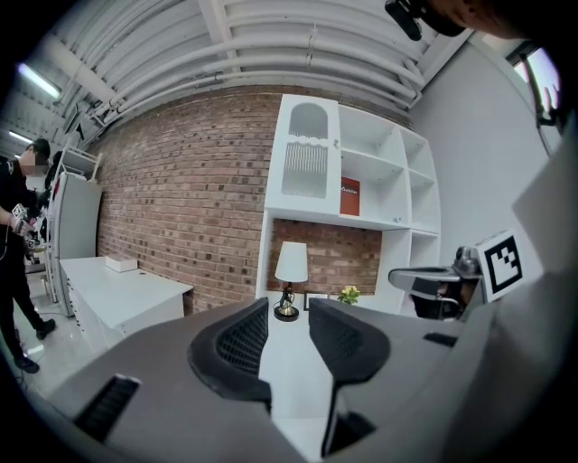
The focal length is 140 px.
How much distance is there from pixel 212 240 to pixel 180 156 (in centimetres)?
77.4

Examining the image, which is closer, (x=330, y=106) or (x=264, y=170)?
(x=330, y=106)

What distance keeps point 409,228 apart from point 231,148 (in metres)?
1.22

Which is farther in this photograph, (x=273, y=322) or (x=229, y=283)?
(x=229, y=283)

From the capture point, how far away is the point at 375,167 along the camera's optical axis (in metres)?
0.64

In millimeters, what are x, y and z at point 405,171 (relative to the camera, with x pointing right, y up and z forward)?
(637, 317, 566)

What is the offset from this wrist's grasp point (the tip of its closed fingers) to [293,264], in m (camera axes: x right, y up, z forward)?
(0.017, -0.099, 0.485)

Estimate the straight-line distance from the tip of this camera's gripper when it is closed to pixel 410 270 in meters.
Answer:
0.19

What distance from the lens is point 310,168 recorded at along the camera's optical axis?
542 millimetres

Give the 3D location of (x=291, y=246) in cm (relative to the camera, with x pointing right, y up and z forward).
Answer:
(1.7, -7.4, 61.2)

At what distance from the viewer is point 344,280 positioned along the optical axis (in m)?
0.83

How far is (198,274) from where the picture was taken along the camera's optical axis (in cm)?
82.8

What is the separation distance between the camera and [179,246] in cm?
83.8

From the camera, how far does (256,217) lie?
852 mm

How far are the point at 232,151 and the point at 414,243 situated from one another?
1.44 metres

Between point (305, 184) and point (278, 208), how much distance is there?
14.7 centimetres

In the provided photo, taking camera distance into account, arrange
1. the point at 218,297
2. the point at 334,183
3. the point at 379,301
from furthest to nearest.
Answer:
the point at 218,297 → the point at 379,301 → the point at 334,183

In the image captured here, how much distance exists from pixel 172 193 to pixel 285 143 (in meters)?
0.95

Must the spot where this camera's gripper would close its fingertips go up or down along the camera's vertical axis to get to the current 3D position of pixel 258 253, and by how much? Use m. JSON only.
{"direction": "down", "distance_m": 0.094}

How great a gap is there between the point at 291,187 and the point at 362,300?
0.80 metres

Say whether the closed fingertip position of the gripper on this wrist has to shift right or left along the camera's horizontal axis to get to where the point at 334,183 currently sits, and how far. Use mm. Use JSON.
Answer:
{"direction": "right", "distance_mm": 187}

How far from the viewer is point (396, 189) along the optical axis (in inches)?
24.90

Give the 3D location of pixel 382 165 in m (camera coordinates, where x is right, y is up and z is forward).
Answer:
(0.510, 0.345, 0.608)

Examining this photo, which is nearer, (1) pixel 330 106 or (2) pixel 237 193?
(1) pixel 330 106

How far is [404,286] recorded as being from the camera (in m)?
0.15

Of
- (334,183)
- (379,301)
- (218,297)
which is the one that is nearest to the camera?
(334,183)

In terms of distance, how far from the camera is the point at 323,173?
540 mm
